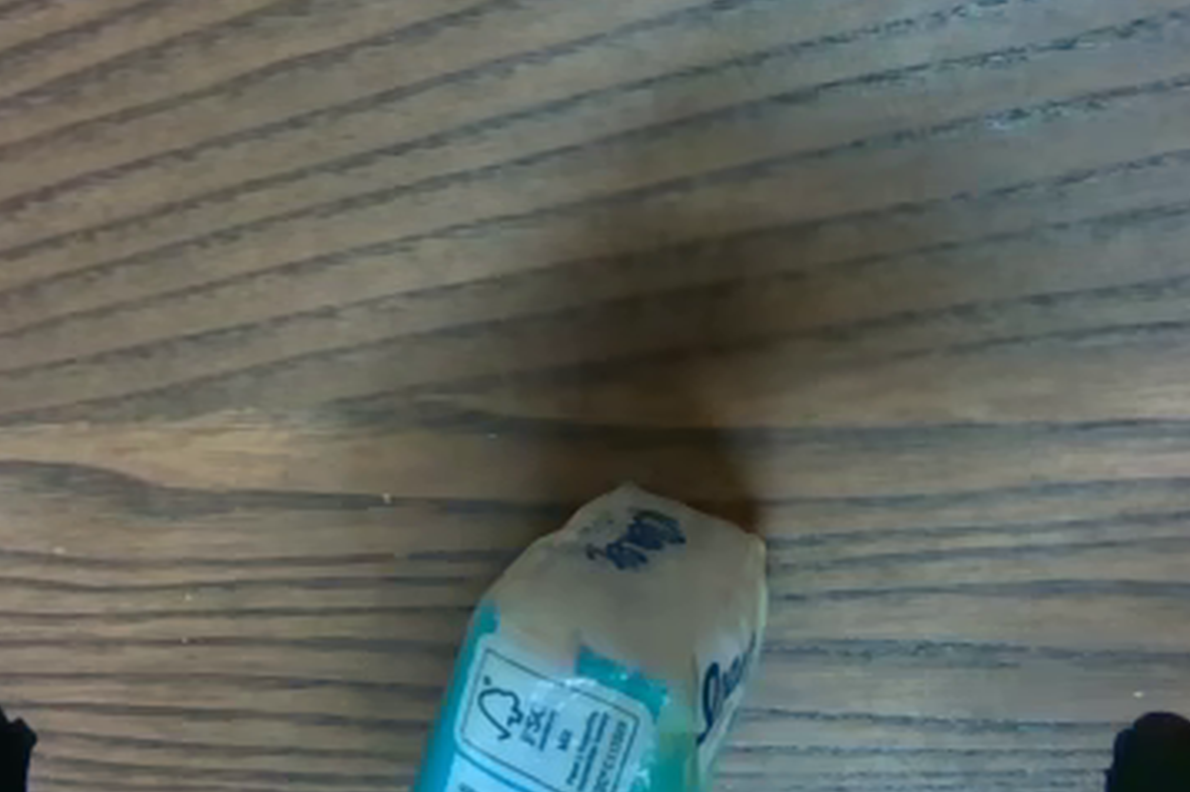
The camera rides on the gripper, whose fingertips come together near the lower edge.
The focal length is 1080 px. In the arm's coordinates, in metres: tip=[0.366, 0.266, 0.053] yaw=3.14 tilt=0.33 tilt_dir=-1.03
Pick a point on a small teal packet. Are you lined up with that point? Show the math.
Small teal packet: at (611, 654)
Spot straight below the gripper: (604, 736)
Offset right in the picture ~ 0.000 m
Offset up in the picture ~ 0.007 m
Picture right, in the arm's axes = (cos(yaw), sin(yaw)) = (cos(3.14), sin(3.14)) = (-1.000, 0.002)
Picture up, in the arm's axes = (-sin(yaw), cos(yaw)) = (-0.002, -1.000)
Move = offset right * picture right + offset up * picture up = 0.000 * (-1.000, 0.002) + 0.007 * (-0.002, -1.000) = (0.000, -0.007) m
Target = tip + move = (0.366, 0.266) + (0.000, -0.007) = (0.366, 0.259) m
Distance to move = sqrt(0.000**2 + (-0.007)**2) = 0.007 m
Lined up (within 0.02 m)? 0.007 < 0.02, so yes
